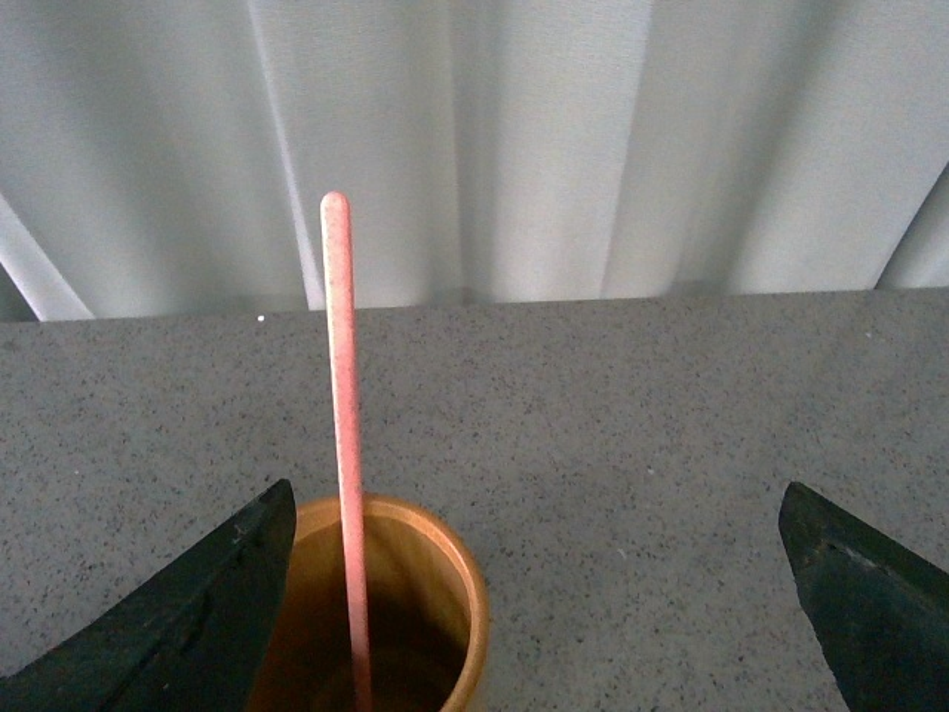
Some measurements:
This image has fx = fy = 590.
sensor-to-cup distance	0.198 metres
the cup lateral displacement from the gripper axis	Left: 0.026 metres
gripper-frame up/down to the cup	Down: 0.092 metres
